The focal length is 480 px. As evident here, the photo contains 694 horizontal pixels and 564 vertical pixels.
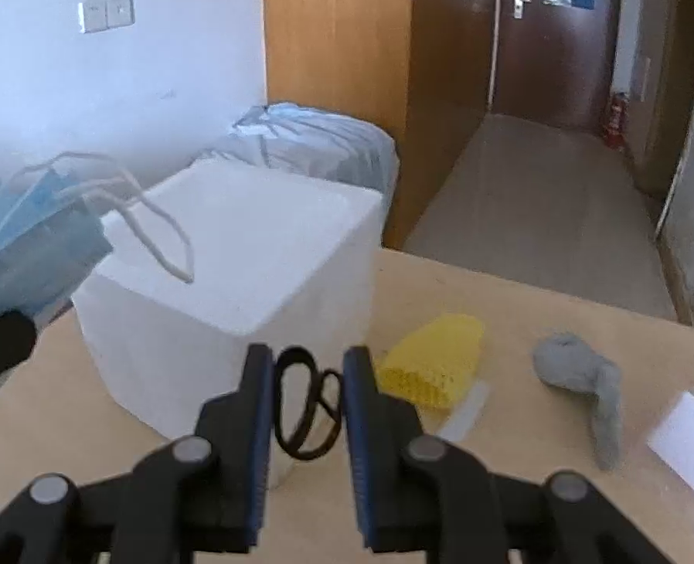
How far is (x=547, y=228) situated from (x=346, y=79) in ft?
3.919

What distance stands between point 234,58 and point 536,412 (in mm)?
1505

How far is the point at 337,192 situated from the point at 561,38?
3.656m

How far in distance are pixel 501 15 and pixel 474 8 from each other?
3.620 ft

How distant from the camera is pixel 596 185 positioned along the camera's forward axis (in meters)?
2.524

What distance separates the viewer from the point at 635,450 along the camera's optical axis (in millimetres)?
323

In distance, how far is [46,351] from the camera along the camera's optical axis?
1.293 feet

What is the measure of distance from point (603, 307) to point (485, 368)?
0.182 meters

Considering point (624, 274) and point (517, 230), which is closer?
point (624, 274)

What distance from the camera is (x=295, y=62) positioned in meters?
1.594

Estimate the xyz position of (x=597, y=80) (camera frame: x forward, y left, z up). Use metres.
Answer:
(3.100, -1.998, 1.507)

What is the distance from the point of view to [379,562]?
0.265 metres

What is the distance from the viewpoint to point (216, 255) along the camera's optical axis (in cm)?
26.8

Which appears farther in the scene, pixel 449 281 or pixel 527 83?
pixel 527 83

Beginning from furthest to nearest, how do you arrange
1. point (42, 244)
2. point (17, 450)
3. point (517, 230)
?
point (517, 230)
point (17, 450)
point (42, 244)

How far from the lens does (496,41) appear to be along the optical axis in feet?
10.728

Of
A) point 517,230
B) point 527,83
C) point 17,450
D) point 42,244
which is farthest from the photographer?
point 527,83

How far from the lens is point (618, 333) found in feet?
1.445

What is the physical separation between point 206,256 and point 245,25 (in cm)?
150.0

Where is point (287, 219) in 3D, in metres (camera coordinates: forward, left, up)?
(0.303, 0.038, 0.040)

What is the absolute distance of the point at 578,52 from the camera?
304.3 centimetres

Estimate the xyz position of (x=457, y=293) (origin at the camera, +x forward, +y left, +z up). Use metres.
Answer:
(0.498, -0.117, -0.013)

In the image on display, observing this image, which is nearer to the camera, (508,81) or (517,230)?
(517,230)
